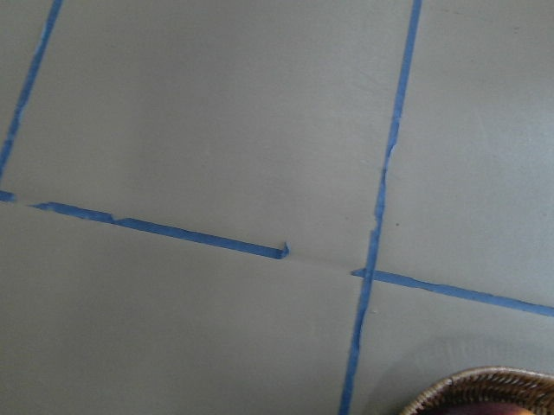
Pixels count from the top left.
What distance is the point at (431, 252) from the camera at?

42.4 cm

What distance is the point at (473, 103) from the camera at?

45.6 cm

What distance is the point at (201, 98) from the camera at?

43.7 cm

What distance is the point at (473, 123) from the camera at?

45.2 cm

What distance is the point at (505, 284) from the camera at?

42.3 cm

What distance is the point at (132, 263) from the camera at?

40.3 cm

